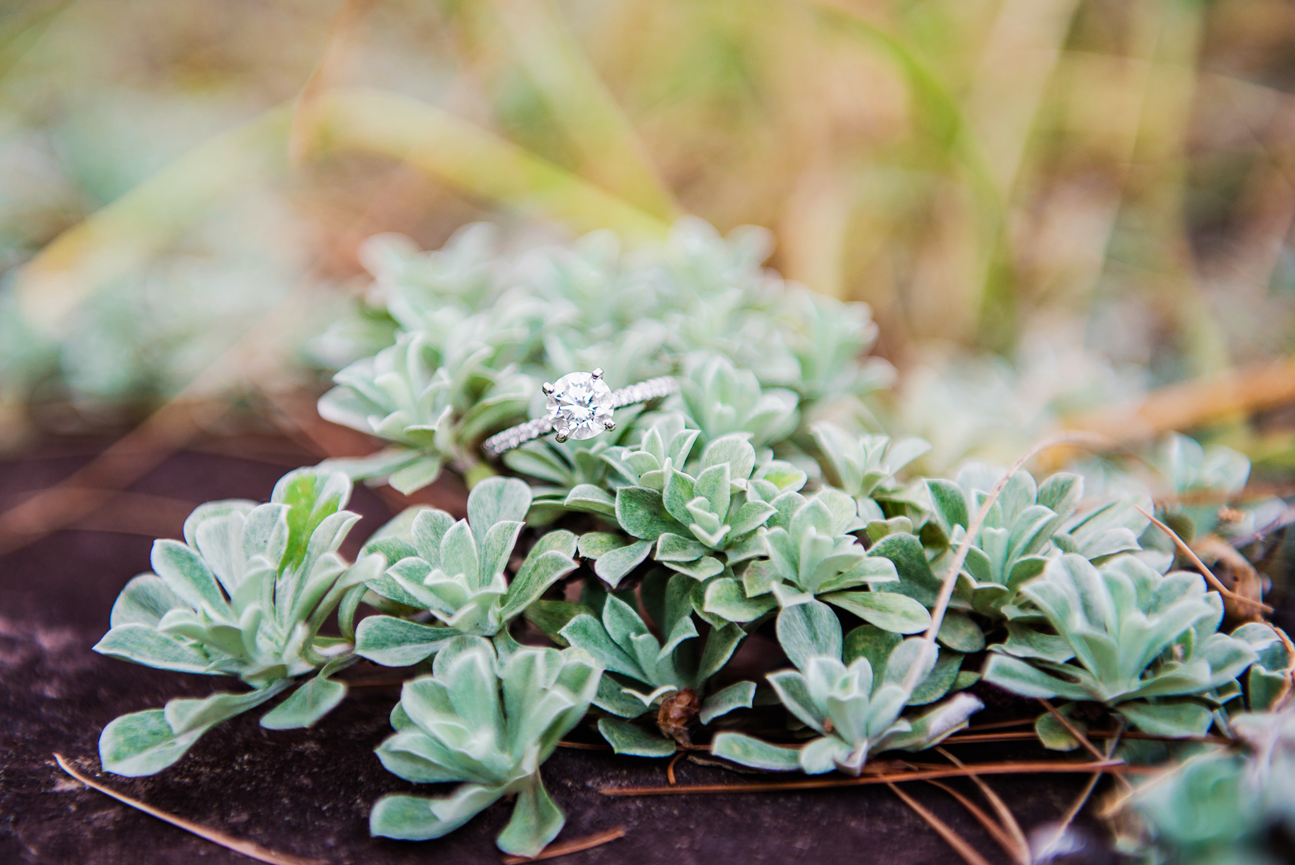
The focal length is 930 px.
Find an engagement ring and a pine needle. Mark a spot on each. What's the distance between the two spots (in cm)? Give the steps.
Engagement ring: at (578, 409), depth ≈ 9.0 cm
Pine needle: at (882, 779), depth ≈ 8.1 cm
Offset in the image plane ≈ 4.3 cm
Depth offset = 9.0 − 8.1 = 0.9 cm
Distance = √(offset in the image plane² + depth offset²) = √(4.3² + 0.9²) = 4.4 cm
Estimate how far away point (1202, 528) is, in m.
0.100
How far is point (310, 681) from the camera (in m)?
0.081
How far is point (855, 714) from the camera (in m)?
0.075
